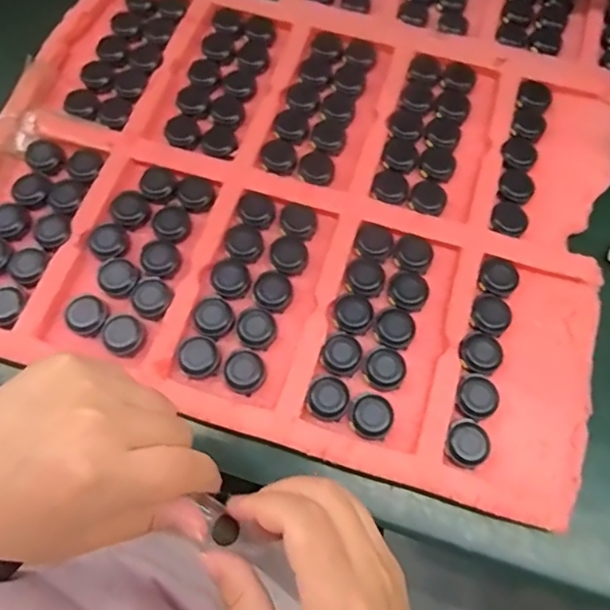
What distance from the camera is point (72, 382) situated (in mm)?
236

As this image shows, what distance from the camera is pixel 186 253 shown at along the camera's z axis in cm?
41.0

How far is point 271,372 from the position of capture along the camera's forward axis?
383mm

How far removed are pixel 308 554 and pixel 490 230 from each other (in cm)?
28.4

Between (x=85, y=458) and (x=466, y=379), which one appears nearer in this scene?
(x=85, y=458)

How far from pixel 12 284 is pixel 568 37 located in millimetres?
533

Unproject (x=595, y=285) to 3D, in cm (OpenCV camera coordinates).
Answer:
(22.3, -1.5, 39.7)

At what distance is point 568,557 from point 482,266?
206mm

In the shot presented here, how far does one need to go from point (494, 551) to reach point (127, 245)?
0.340 meters

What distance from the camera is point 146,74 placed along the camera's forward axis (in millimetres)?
466

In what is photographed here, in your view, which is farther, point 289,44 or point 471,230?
point 289,44

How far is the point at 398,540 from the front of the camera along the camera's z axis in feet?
3.418

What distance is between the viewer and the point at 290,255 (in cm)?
40.6

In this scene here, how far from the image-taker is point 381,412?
364 mm

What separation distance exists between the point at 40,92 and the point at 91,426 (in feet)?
1.213

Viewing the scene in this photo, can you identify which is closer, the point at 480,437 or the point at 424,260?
the point at 480,437

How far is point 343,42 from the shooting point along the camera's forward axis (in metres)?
0.472

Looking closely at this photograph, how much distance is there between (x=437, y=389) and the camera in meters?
0.369

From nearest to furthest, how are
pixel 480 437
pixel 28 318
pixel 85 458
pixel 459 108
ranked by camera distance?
pixel 85 458, pixel 480 437, pixel 28 318, pixel 459 108

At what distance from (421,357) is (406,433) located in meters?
0.055

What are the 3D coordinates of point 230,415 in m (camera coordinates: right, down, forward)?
(-0.050, 0.074, 0.365)

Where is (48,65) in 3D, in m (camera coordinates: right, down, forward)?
(-0.226, -0.213, 0.472)

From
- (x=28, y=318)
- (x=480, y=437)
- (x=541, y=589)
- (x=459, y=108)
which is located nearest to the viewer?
(x=480, y=437)
